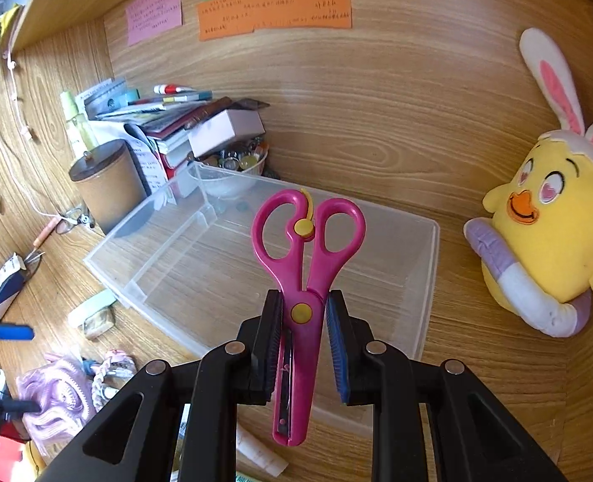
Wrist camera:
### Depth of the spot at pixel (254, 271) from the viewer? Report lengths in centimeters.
Around 25.3 centimeters

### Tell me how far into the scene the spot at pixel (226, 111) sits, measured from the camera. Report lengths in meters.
Around 0.258 meters

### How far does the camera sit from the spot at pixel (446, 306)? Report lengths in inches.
Around 8.2 inches

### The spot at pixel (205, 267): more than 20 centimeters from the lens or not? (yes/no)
Yes

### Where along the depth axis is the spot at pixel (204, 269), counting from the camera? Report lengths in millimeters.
Around 258 millimeters

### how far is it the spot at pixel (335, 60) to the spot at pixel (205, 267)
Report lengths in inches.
Around 10.4 inches

